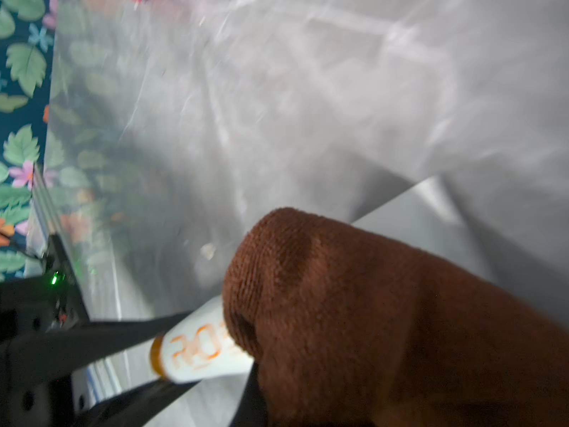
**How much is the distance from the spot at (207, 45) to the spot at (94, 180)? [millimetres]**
approx. 211 mm

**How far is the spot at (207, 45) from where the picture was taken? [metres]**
approx. 0.137 m

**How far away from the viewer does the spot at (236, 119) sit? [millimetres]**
approx. 126 mm

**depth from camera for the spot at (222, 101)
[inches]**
approx. 5.2 in

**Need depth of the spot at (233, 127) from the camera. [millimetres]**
approx. 128 mm

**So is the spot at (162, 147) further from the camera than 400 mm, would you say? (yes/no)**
no

